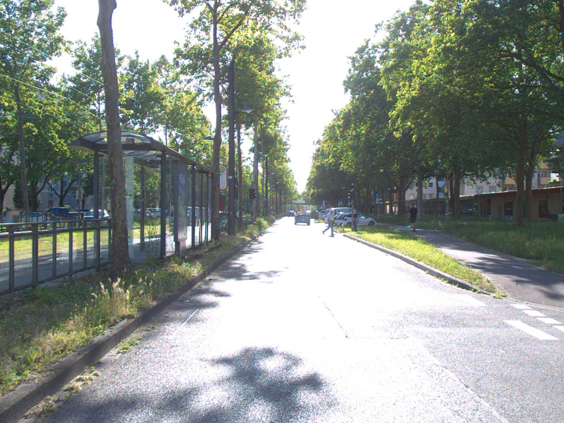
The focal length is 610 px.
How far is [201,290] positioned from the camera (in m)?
11.7

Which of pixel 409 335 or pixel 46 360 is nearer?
pixel 46 360

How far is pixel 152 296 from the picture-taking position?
9.19m

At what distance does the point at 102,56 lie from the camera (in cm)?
1049

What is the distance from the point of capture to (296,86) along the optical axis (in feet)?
111

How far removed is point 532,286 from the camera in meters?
11.9

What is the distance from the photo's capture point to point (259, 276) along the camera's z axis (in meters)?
14.3

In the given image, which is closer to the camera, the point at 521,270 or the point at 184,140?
the point at 521,270

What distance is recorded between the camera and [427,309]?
9590mm

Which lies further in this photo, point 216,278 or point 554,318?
point 216,278

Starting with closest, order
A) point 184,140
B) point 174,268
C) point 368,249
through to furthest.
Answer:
1. point 174,268
2. point 368,249
3. point 184,140

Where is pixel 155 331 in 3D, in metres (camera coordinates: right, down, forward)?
(-1.57, 1.42, 7.66)

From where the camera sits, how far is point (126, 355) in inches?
254

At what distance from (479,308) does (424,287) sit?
2753 millimetres

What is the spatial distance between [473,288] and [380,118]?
4875 cm

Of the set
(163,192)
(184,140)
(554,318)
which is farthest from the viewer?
(184,140)

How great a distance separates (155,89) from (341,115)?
1928cm

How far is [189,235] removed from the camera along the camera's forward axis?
1596cm

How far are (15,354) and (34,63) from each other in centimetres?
3391

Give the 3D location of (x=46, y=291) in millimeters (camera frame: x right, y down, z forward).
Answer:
(-3236, 1047, 8574)

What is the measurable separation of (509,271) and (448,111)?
18048mm

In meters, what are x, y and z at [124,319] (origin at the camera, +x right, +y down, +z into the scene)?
(-1.96, 1.28, 7.73)

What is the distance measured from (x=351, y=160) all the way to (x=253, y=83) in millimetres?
41652
